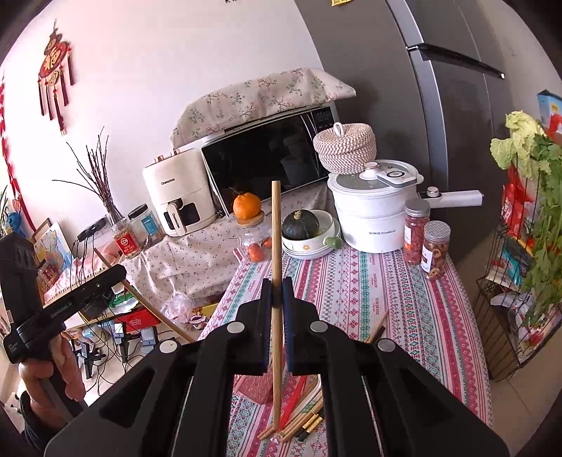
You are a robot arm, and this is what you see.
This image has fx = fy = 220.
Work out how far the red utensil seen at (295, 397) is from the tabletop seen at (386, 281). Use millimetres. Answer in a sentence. My estimate is 302 mm.
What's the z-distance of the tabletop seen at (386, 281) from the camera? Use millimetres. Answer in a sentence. I'd say 421 mm.
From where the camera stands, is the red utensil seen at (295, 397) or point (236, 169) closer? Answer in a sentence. The red utensil seen at (295, 397) is nearer the lens.
